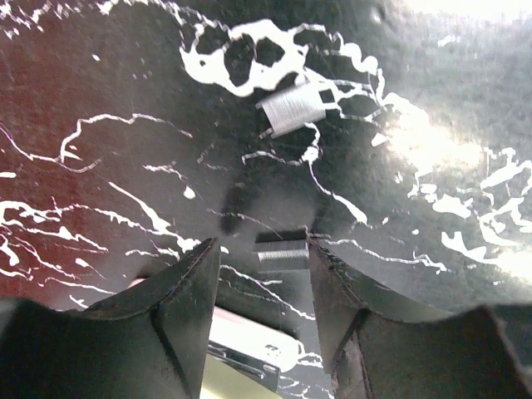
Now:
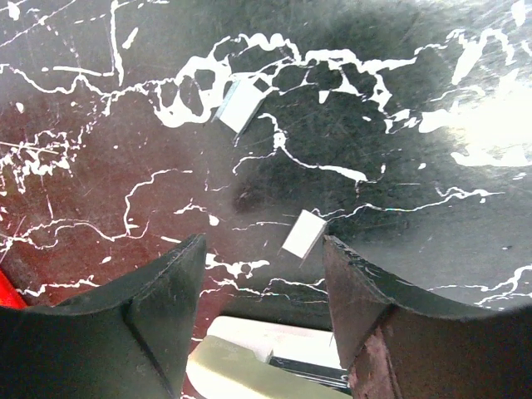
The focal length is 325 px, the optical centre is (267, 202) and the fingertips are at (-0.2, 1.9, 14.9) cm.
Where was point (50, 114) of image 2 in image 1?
out of view
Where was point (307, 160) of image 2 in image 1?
[325, 185]
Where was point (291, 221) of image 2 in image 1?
[275, 227]
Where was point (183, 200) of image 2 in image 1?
[161, 158]
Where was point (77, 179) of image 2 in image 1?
[4, 62]
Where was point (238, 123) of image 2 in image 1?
[279, 118]
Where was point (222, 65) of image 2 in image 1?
[297, 51]
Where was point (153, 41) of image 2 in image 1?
out of view
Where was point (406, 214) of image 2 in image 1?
[378, 260]
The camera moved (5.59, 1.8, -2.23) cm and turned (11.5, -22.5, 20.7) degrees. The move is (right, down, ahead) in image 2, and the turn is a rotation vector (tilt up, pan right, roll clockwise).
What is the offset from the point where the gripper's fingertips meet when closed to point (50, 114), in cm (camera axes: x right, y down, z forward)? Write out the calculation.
Same point in image 1: out of view, so can't triangulate
Depth ≈ 17.3 cm
Right of the camera ≈ -11.7 cm
Down from the camera ≈ -4.8 cm
Offset = (right, down, depth) − fingertips = (-11.7, -4.8, 17.3) − (-0.2, 1.9, 14.9) = (-11.5, -6.7, 2.4) cm
Between the fingers? no
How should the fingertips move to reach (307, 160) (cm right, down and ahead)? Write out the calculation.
Same point in image 1: (325, 185)
Lens distortion: small
With the camera's turn undone = (325, 185) rotated by (-11.5, 22.5, -20.7) degrees = (473, 204)
Parallax in x = 473 − 307 = 166 px
Pixels from centre = 473 − 267 = 206 px
Depth = (focal length × move right − pixels from centre × move ahead) ÷ parallax = (325 × 5.59 − 206 × (-2.23)) ÷ 166 = (1816.75 − (-459.38)) ÷ 166 = 2276.13 ÷ 166 = 13.7 cm
Right of the camera = (x − centre x) × depth ÷ focal length = (307 − 267) × 13.7 ÷ 325 = 1.7 cm
Down from the camera = (y − centre y) × depth ÷ focal length = (160 − 202) × 13.7 ÷ 325 = -1.8 cm
Offset = (right, down, depth) − fingertips = (1.7, -1.8, 13.7) − (-0.2, 1.9, 14.9) = (1.9, -3.7, -1.2) cm
Between the fingers? no
